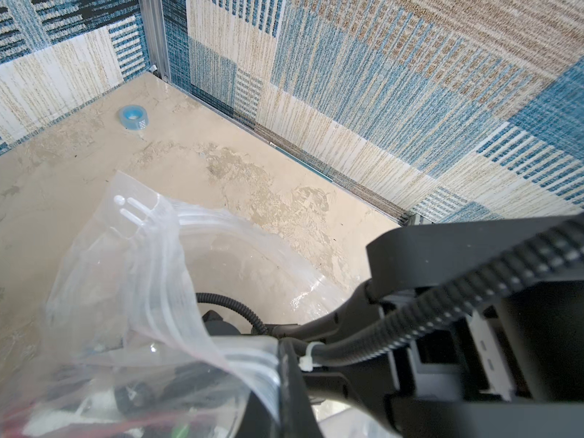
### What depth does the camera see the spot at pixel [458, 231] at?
0.083 metres

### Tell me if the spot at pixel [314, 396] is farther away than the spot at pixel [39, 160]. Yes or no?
no

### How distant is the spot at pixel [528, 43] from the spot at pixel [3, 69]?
0.753 metres

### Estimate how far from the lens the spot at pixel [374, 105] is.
0.459 metres

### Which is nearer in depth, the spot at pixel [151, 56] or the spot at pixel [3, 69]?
the spot at pixel [3, 69]

